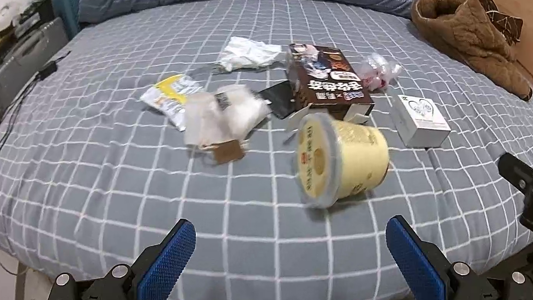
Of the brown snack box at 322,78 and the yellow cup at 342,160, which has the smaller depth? The yellow cup.
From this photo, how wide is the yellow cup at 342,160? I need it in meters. About 0.090 m.
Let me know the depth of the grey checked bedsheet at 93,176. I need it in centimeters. About 22.9 cm.
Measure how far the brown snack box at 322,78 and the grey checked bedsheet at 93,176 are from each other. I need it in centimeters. About 33.4 cm.
